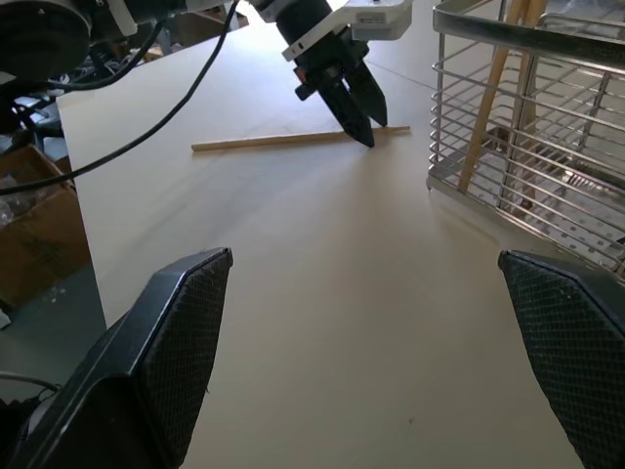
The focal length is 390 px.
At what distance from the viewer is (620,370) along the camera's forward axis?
0.199 ft

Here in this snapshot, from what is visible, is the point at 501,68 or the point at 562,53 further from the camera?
the point at 501,68

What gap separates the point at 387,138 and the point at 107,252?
27.5cm

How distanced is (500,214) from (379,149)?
0.139 meters

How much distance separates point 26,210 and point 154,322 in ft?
4.651

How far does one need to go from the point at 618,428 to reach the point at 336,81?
319mm

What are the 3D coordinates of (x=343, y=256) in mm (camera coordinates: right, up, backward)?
(26, -15, -278)

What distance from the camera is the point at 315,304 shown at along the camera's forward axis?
253 mm

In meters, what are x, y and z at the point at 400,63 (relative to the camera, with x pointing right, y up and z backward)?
(0.119, 0.217, -0.483)

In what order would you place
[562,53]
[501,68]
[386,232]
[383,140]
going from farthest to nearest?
[383,140]
[386,232]
[501,68]
[562,53]

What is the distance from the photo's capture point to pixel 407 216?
0.967ft

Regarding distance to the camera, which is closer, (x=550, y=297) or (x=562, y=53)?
(x=550, y=297)

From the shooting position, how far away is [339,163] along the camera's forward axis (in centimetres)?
35.8

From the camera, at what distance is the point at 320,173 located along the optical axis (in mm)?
352

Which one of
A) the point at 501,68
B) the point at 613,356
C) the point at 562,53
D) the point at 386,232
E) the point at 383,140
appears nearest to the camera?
the point at 613,356

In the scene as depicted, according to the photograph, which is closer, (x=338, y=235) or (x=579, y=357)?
(x=579, y=357)

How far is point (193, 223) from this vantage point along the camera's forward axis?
1.103ft

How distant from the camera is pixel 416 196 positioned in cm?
30.9

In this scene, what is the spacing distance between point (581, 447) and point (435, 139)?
0.821 ft

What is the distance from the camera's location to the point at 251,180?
14.42 inches

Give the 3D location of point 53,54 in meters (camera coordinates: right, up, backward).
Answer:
(-0.173, 0.124, -0.259)

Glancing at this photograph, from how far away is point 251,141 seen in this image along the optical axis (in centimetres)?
40.3

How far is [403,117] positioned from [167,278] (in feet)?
1.205
